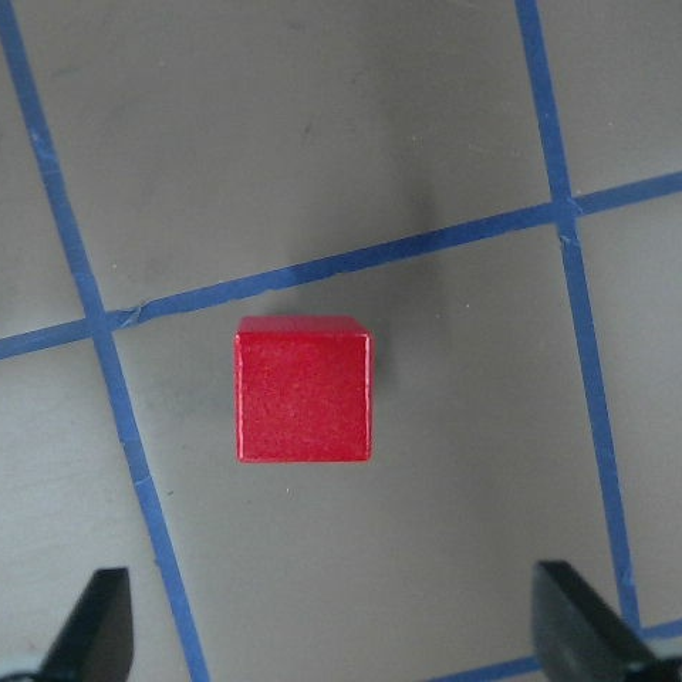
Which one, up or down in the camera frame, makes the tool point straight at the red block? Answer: Up.
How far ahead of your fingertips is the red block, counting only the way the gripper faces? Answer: Approximately 8 cm.
